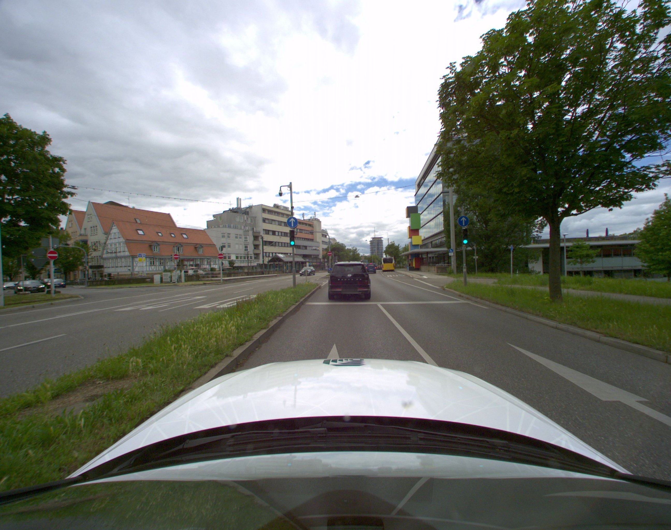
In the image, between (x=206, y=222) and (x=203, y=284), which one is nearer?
(x=203, y=284)

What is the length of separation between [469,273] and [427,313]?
80.5ft

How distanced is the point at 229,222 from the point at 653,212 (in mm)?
81424

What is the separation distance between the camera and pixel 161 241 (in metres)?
51.2

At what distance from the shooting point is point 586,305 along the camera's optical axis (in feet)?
21.1

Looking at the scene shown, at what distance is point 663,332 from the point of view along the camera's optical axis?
4.36 meters

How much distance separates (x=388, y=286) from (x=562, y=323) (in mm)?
11872

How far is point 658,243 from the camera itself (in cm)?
2337

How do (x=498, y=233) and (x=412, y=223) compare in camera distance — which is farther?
(x=412, y=223)

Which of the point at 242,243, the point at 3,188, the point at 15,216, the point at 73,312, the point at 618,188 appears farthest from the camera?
the point at 242,243

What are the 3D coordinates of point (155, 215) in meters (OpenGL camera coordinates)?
(-48.41, 12.34, -65.91)

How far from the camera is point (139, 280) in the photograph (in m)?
30.7

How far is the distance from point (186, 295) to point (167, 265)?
44.2 m

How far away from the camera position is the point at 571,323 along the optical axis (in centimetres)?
568

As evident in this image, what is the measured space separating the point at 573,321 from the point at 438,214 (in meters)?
43.3

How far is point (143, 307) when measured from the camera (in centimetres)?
1014

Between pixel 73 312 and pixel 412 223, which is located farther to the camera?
pixel 412 223

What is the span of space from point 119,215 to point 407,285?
230 feet

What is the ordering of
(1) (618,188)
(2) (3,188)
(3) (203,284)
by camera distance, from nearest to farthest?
(1) (618,188), (2) (3,188), (3) (203,284)

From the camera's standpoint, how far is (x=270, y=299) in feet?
27.9

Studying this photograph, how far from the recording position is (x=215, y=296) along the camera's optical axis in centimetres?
1345

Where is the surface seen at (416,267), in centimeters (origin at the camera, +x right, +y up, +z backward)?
(1434, -74, -4706)

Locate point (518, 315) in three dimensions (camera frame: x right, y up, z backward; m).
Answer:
(5.11, -1.45, -7.19)
